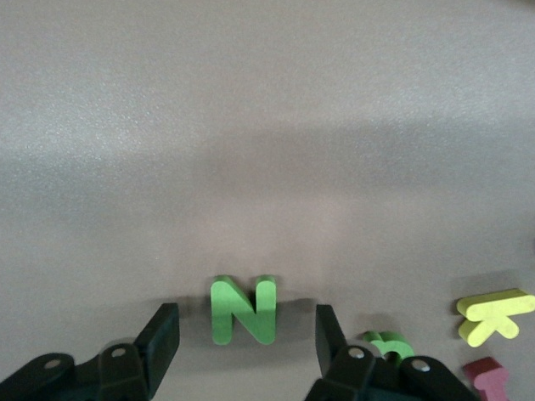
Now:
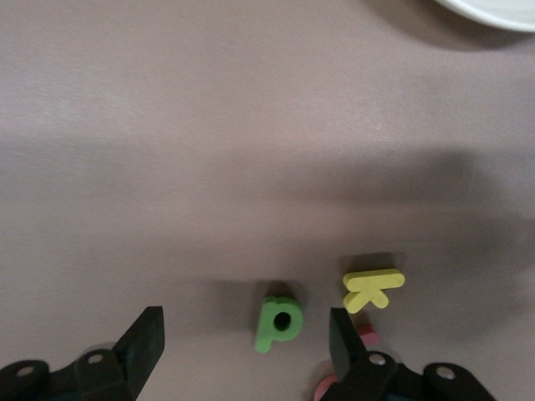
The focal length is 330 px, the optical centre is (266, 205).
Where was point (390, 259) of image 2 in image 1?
[513, 278]
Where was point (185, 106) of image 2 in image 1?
[260, 121]
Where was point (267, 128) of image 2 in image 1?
[357, 137]
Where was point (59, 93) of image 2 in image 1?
[117, 123]
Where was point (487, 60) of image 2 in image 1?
out of view
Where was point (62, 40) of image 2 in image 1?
[116, 62]
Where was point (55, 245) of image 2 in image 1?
[125, 294]
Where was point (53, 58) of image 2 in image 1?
[107, 83]
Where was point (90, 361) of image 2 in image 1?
on the gripper
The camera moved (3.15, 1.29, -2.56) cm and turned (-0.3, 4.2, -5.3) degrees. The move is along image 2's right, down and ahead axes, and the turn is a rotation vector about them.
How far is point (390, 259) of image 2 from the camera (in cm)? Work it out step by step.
Match in image 1: (513, 278)
Lens distortion: small
With the camera's turn undone = (513, 278) rotated by (0.3, -4.2, 5.3) degrees = (470, 293)
Disparity in x = 470 - 390 = 80 px
Pixels from centre = 470 - 266 = 204 px
Depth = (focal length * move right - pixels from centre * move ahead) / disparity = (330 * 3.15 - 204 * (-2.56)) / 80 = (1039.5 - (-522.24)) / 80 = 1561.74 / 80 = 19.5 cm
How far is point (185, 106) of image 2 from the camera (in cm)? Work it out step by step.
Match in image 1: (260, 121)
Lens distortion: small
With the camera's turn undone = (260, 121) rotated by (0.3, -4.2, 5.3) degrees = (244, 118)
Disparity in x = 244 - 185 = 59 px
Pixels from centre = 244 - 266 = -22 px
Depth = (focal length * move right - pixels from centre * move ahead) / disparity = (330 * 3.15 - (-22) * (-2.56)) / 59 = (1039.5 - 56.32) / 59 = 983.18 / 59 = 16.7 cm
